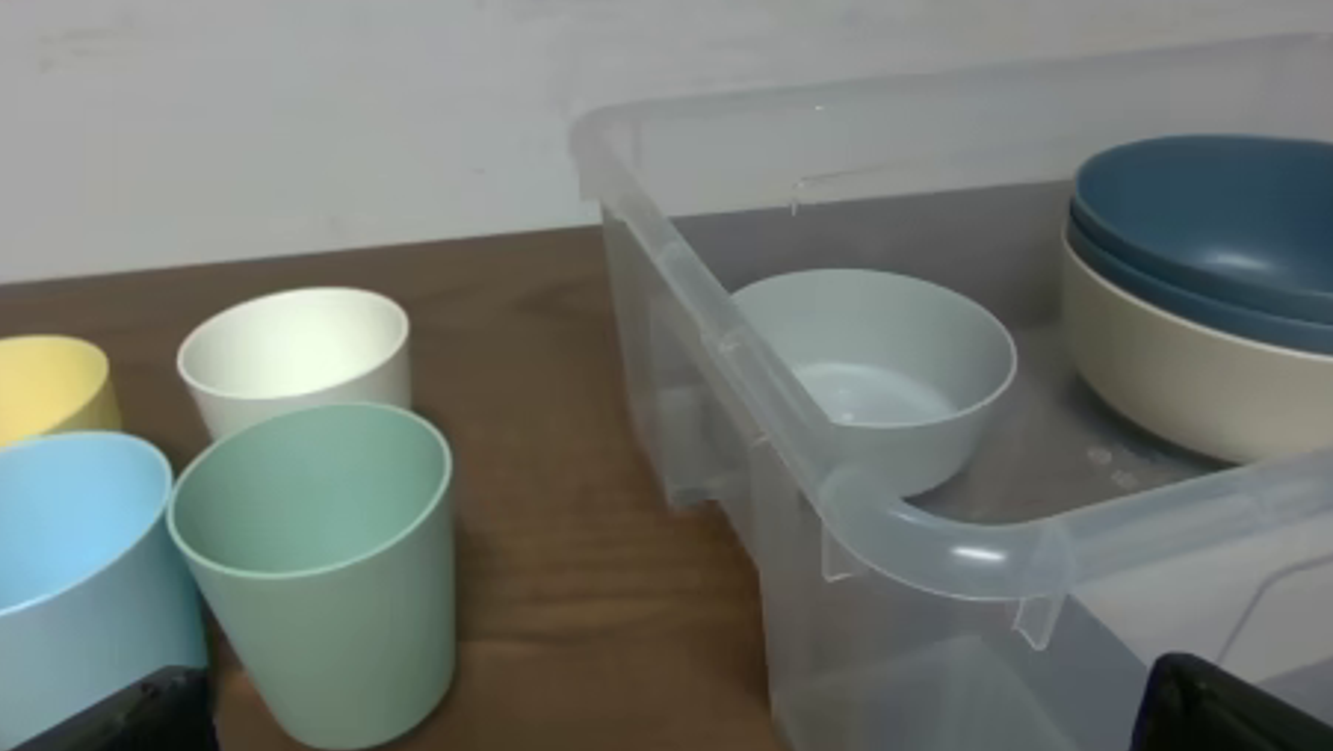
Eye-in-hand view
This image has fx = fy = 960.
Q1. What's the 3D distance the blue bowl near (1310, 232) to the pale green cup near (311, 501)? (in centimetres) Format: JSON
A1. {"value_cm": 42.9}

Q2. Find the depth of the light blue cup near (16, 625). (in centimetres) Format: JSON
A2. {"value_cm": 23.1}

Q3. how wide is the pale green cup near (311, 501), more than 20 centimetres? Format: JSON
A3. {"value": false}

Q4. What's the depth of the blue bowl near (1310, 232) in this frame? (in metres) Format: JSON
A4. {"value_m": 0.421}

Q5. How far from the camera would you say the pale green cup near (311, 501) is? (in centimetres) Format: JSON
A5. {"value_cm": 30.8}

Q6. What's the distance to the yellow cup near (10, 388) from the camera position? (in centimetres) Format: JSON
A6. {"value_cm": 33.6}

